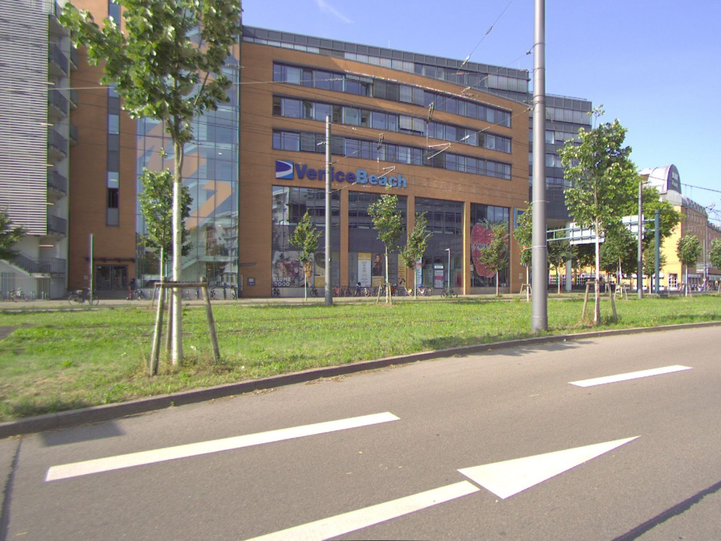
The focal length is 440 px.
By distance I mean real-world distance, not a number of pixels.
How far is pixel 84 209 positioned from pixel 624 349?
140ft

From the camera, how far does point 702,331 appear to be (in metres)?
10.9

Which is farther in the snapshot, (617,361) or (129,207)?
(129,207)

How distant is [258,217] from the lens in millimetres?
42833

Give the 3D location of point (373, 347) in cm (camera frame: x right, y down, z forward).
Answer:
(23, 127, 755)

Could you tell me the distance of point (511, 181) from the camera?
2169 inches

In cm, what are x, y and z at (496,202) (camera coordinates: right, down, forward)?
(1675, -804, 5401)

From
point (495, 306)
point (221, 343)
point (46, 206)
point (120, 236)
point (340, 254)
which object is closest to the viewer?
point (221, 343)

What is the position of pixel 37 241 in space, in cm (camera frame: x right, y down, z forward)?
(-2543, -219, 3618)

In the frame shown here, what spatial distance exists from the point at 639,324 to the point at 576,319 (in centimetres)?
191

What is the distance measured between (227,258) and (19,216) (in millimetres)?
14634

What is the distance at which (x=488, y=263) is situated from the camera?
44.2 m

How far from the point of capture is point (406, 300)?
23778 mm

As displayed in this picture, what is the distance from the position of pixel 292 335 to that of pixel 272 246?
112 feet

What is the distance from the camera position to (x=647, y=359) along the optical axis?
746 centimetres

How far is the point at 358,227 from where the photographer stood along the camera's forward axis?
46205 mm

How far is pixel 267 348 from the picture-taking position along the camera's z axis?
762 cm

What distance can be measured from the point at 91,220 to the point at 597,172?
40337 millimetres

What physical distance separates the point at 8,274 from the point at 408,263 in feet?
102

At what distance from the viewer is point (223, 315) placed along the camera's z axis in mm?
16870

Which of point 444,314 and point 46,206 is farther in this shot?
point 46,206

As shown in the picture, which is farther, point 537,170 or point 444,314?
point 444,314

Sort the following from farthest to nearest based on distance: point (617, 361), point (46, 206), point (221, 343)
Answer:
point (46, 206), point (221, 343), point (617, 361)
